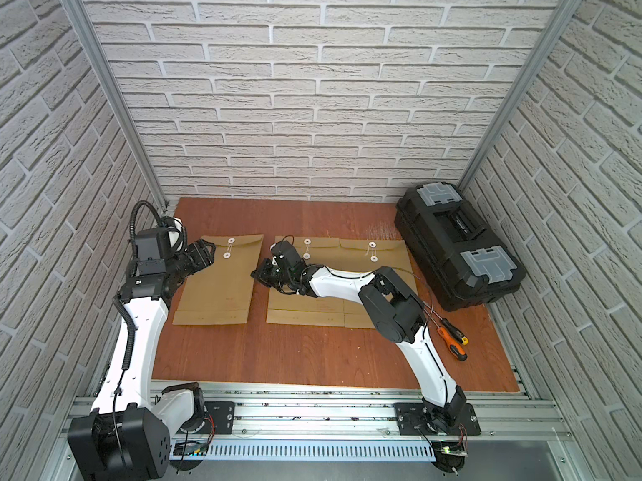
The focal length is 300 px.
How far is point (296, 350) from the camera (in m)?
0.867
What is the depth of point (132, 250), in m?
1.055
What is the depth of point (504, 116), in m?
0.928
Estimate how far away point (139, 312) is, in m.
0.498
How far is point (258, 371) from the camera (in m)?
0.834
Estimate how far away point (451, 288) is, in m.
0.865
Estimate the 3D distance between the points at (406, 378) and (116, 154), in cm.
108.7
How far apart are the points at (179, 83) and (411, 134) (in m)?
0.763
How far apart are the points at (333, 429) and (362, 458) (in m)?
0.084
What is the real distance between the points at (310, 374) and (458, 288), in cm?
47.8
